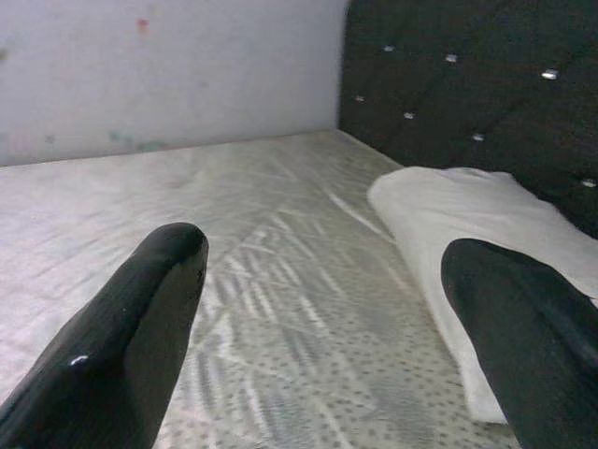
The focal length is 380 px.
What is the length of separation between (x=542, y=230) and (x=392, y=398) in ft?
1.25

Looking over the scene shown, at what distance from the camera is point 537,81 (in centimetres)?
84.7

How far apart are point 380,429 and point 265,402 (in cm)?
15.8

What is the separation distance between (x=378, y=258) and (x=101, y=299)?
2.611 feet

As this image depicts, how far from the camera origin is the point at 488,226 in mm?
663

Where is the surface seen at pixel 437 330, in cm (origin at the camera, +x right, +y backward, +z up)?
(23.6, -66.1, -18.2)

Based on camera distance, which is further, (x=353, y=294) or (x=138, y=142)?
(x=138, y=142)

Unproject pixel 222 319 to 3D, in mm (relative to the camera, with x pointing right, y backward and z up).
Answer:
(-137, -660, -162)

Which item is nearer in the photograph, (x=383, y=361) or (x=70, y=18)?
(x=383, y=361)

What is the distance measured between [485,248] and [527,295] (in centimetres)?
2.3

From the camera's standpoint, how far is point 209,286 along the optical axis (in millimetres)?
734

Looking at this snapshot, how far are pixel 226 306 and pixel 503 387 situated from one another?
0.64 metres

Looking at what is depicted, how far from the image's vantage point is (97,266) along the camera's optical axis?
77.4 cm

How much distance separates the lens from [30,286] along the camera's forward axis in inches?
28.27

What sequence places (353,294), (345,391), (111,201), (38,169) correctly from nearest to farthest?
(345,391) < (353,294) < (111,201) < (38,169)

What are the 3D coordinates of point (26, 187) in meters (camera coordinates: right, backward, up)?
(-0.769, -1.060, 0.108)

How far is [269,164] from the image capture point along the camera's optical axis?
1.26 meters

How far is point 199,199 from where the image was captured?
3.404 feet

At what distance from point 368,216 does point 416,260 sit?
0.29 m

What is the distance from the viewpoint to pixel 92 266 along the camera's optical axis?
77.3 cm

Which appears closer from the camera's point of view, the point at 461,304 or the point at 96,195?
the point at 461,304

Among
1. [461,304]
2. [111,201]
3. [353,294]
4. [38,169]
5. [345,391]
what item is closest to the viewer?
[461,304]

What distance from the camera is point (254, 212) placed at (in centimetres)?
98.7
